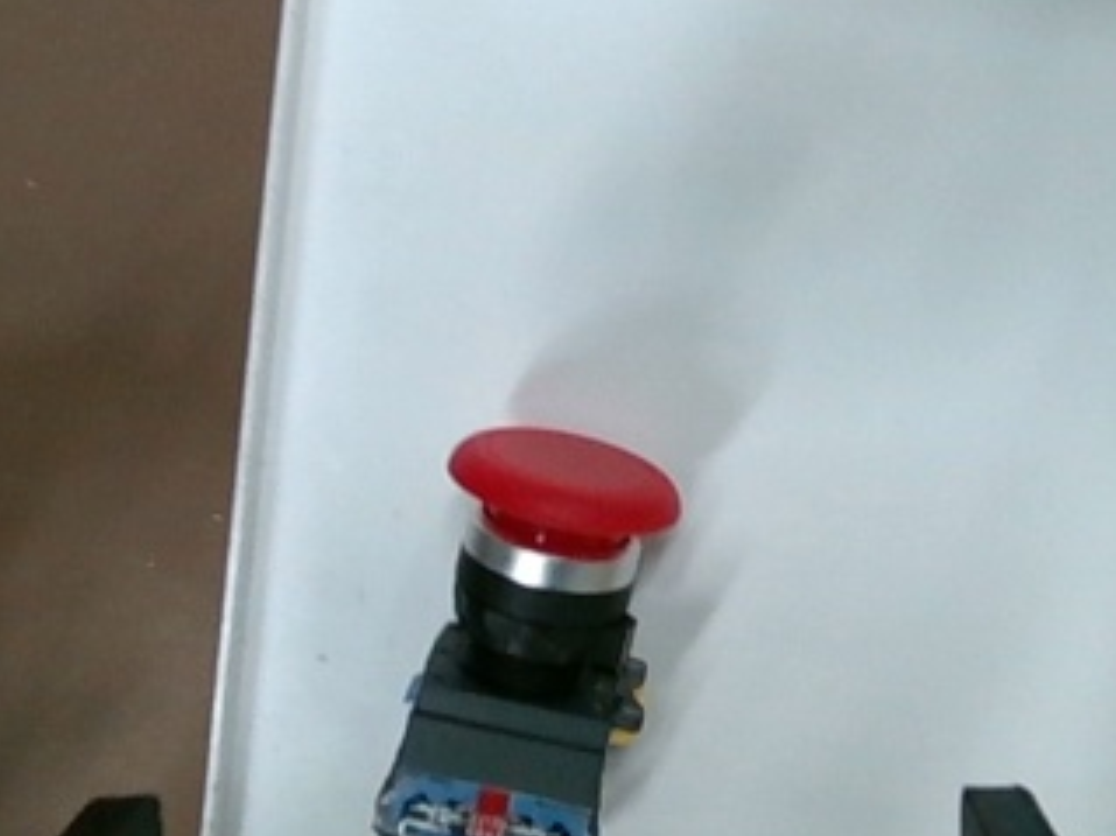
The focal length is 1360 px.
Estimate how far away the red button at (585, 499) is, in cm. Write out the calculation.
Physical size ≈ 3.7 cm
Opposite edges: (449, 465), (673, 521)
Apparent size = √((673 − 449)² + (521 − 465)²) = 231 px
Depth = focal length × physical size ÷ apparent size = 1360 × 3.7 ÷ 231 = 21.8 cm
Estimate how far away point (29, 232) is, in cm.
38.9
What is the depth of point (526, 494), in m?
0.21
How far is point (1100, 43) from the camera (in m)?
0.23
